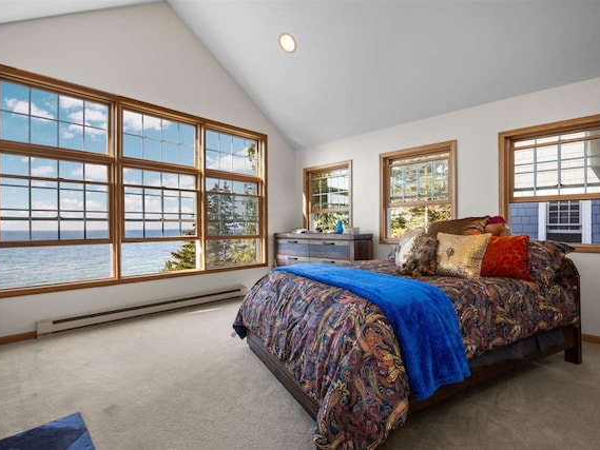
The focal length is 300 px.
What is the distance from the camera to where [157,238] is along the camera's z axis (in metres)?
3.99

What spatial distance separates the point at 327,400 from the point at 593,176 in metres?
3.32

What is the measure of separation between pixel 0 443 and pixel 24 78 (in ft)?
10.4

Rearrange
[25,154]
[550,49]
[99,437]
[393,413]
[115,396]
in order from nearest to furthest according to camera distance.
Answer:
[393,413], [99,437], [115,396], [550,49], [25,154]

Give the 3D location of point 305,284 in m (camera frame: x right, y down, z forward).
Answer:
(0.04, 0.40, 2.07)

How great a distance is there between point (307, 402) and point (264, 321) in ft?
2.35

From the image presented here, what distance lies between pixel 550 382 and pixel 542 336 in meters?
0.30

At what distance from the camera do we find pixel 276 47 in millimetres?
3854

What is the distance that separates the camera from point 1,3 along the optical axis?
2566 millimetres

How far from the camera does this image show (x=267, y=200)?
5141 mm

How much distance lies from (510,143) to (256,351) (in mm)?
3358

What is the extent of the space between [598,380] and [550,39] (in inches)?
109

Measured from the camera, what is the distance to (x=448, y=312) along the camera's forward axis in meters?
1.62

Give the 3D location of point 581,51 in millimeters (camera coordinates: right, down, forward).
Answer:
(2446, -1509, 2554)

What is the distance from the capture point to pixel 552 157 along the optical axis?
9.98ft

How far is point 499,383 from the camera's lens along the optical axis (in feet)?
6.75

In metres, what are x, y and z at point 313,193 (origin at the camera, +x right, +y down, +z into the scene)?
(0.25, -0.56, 5.40)

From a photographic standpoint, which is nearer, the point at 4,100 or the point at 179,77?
the point at 4,100

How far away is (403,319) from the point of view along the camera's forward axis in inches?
57.2

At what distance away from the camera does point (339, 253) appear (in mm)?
4259

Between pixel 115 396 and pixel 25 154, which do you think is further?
pixel 25 154

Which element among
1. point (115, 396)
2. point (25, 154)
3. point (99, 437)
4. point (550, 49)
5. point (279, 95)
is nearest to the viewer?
point (99, 437)

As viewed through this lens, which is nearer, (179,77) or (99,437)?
(99,437)
